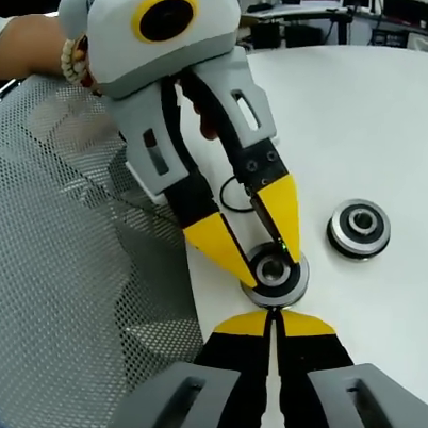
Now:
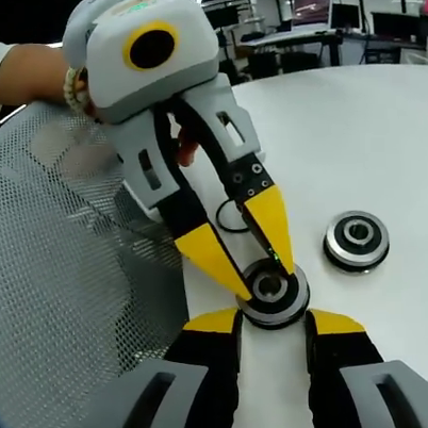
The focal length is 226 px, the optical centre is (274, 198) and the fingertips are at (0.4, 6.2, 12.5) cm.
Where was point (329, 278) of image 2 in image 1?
[330, 263]
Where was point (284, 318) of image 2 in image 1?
[285, 302]
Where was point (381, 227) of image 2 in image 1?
[384, 218]
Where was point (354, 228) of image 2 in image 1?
[358, 216]
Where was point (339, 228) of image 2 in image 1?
[344, 215]
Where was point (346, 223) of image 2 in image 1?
[351, 211]
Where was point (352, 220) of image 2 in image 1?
[358, 209]
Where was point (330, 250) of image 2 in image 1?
[334, 236]
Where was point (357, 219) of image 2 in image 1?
[362, 208]
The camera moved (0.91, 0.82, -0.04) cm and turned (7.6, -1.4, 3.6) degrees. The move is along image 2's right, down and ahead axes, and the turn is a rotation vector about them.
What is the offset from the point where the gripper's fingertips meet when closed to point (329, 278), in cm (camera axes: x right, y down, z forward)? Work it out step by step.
Same point in image 1: (330, 263)
Lens distortion: small
Without the rotation = (330, 263) rotated by (-7.6, 1.4, -3.6) degrees = (344, 293)
Disparity in x = 344 - 329 = 15 px
Pixels from centre = 344 - 274 = 70 px
Depth = (focal length * move right - pixels from centre * move ahead) / disparity = (226 * 0.91 - 70 * (-0.04)) / 15 = (205.66 - (-2.8)) / 15 = 208.46 / 15 = 13.9 cm
Right of the camera ≈ 3.6 cm
Down from the camera ≈ 5.3 cm
From the fingertips = (right, down, depth) - fingertips = (3.6, 5.3, 13.9) - (0.4, 6.2, 12.5) = (3.2, -0.9, 1.4) cm
Between the fingers? maybe
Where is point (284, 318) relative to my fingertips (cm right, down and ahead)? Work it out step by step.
Same point in image 1: (285, 302)
Lens distortion: too large to triangulate
Depth ≈ 10.9 cm
Right of the camera ≈ 0.5 cm
Down from the camera ≈ 6.5 cm
From the fingertips = (right, down, depth) - fingertips = (0.5, 6.5, 10.9) - (0.4, 6.2, 12.5) = (0.1, 0.3, -1.6) cm
Between the fingers? yes
